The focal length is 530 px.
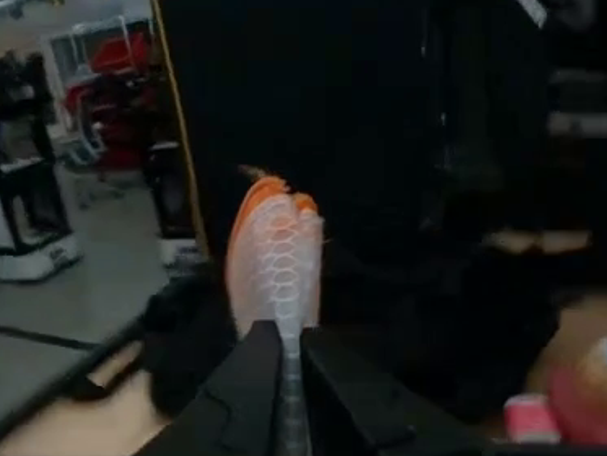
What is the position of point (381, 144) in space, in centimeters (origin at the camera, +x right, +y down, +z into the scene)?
(20.5, -22.6, 148.9)

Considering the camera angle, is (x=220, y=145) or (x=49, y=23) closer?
(x=220, y=145)

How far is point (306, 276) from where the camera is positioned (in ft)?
0.376

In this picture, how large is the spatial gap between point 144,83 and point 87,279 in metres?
1.261

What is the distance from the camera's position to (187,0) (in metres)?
1.600

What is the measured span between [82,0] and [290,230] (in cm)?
523.4

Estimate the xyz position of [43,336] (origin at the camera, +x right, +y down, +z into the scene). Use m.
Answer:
(-1.316, 0.547, 2.486)

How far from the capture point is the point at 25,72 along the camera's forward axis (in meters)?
3.168

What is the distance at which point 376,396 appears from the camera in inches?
2.80

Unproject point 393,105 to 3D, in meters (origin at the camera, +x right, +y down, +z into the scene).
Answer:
(0.227, -0.320, 1.446)

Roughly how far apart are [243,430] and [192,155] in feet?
5.780

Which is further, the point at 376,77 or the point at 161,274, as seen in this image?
the point at 161,274

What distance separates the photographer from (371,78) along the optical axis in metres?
1.452

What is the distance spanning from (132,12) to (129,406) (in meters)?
4.992

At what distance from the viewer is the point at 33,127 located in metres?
3.260

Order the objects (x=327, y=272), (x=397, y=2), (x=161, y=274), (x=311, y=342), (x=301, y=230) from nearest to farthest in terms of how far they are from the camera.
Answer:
(x=311, y=342)
(x=301, y=230)
(x=327, y=272)
(x=397, y=2)
(x=161, y=274)

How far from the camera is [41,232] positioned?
335.5 cm

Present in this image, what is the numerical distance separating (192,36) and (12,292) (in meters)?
2.292

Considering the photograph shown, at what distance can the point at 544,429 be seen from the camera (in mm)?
431

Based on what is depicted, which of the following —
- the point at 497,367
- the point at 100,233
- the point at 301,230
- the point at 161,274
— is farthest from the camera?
the point at 100,233

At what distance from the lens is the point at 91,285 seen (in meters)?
3.046

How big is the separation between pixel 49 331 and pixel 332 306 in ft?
7.854
